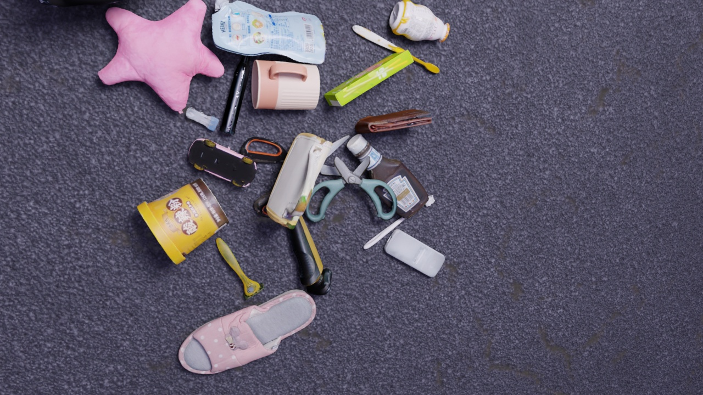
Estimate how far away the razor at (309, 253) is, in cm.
97.5
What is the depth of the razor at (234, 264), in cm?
95.0
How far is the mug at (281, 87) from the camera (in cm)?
86.2
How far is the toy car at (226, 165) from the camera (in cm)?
89.3
